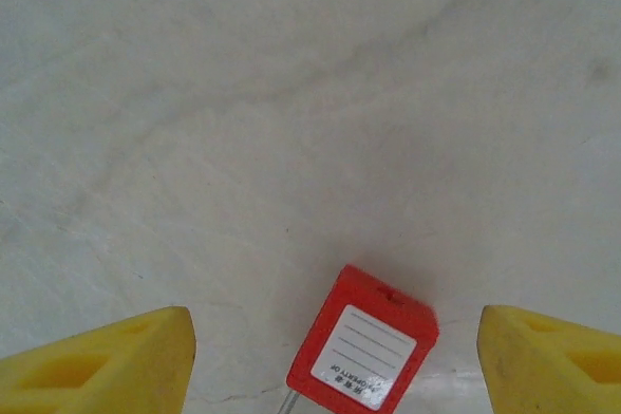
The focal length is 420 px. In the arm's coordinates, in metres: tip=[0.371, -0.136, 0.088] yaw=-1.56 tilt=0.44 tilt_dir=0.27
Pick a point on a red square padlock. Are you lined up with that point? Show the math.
Red square padlock: pixel (372, 336)
Going straight down, the gripper lands at: (354, 262)
Offset right in the image ≈ 0.007 m
Offset up in the image ≈ -0.022 m
Image right, in the arm's axes = (cos(yaw), sin(yaw)) = (cos(-1.56), sin(-1.56)) = (0.011, -1.000)
Image up, in the arm's axes = (-sin(yaw), cos(yaw)) = (1.000, 0.011)
Move = offset right × image right + offset up × image up = 0.007 × (0.011, -1.000) + (-0.022) × (1.000, 0.011) = (-0.022, -0.007) m
New position = tip + move = (0.371, -0.136) + (-0.022, -0.007) = (0.349, -0.143) m
Length of the move = √((-0.022)² + (-0.007)²) = 0.023 m
Lined up (within 0.02 m)? 0.023 ≥ 0.02, so no
